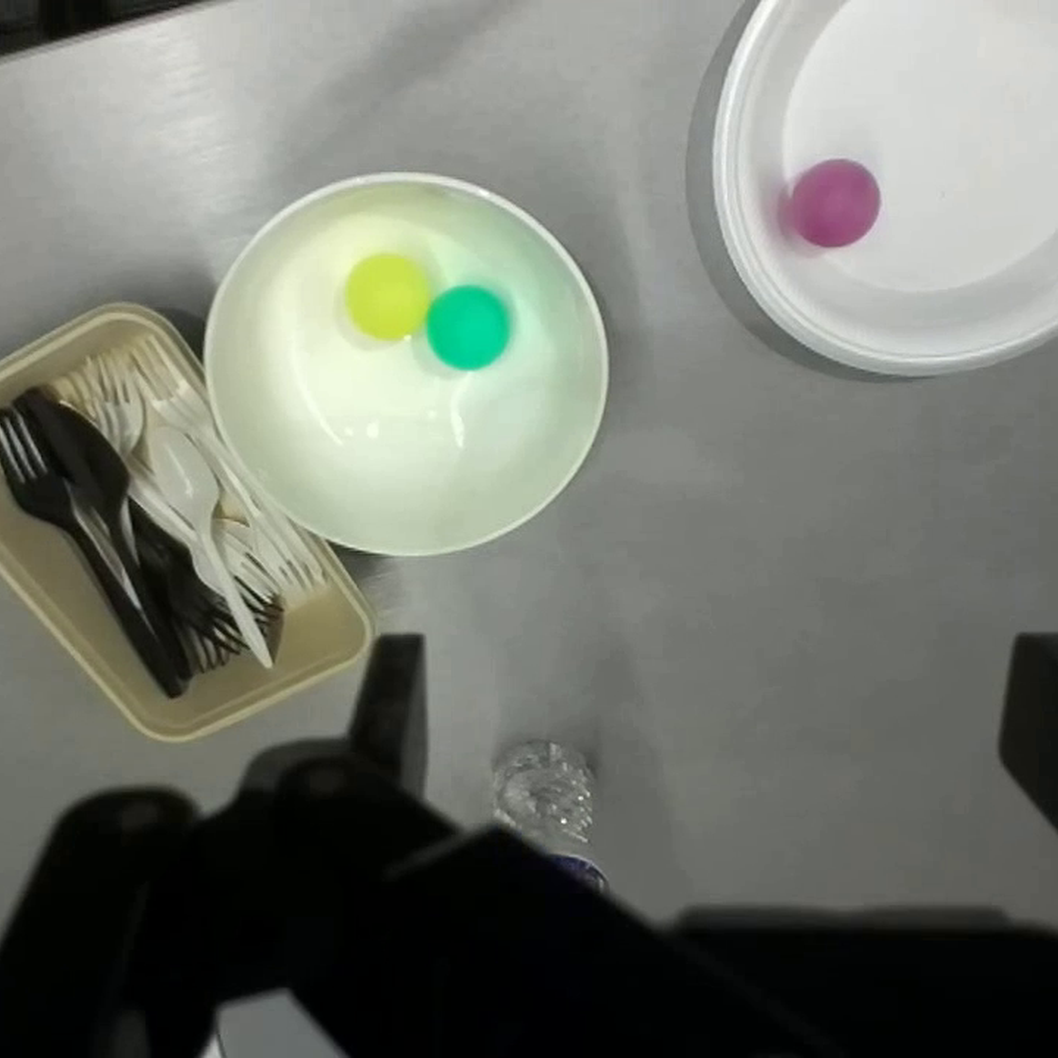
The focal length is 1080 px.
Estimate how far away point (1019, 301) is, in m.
0.53
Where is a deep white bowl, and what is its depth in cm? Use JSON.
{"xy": [410, 500], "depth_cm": 53.5}
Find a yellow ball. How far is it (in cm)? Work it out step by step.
Pixel: (388, 294)
Opposite edges: (387, 253), (387, 341)
Apparent size = 341 − 253 = 88 px
True size ≈ 4.0 cm
Depth = focal length × true size / apparent size = 1080 × 4.0 / 88 = 49.1 cm
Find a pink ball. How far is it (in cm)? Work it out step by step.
Pixel: (832, 204)
Opposite edges: (789, 186), (875, 220)
Apparent size = √((875 − 789)² + (220 − 186)²) = 92 px
True size ≈ 4.3 cm
Depth = focal length × true size / apparent size = 1080 × 4.3 / 92 = 50.5 cm
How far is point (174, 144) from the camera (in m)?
0.49
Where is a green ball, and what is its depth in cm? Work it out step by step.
Pixel: (469, 326)
Opposite edges: (425, 328), (512, 328)
Apparent size = 512 − 425 = 87 px
True size ≈ 4.0 cm
Depth = focal length × true size / apparent size = 1080 × 4.0 / 87 = 49.7 cm
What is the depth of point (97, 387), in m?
0.54
